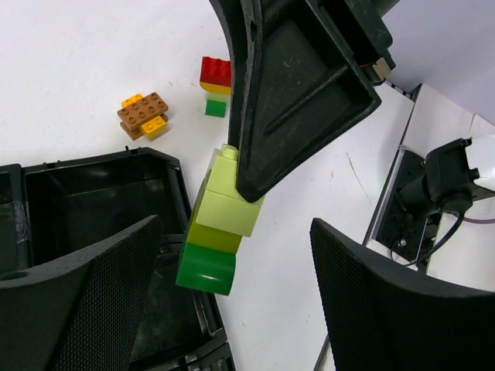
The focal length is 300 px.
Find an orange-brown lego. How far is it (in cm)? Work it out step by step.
Pixel: (151, 106)
Endpoints: (123, 123), (161, 98)
Size in pixels = √((161 − 123)² + (123 − 98)²) = 45 px
True size ≈ 6.6 cm
Distance = focal length × true size / size in pixels = 300 × 6.6 / 45 = 44.0 cm
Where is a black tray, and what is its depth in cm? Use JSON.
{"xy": [60, 206], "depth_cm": 38.4}
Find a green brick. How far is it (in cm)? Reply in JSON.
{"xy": [215, 108], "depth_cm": 48.5}
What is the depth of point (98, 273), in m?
0.089
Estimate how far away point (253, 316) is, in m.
0.398
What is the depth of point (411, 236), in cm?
49.5
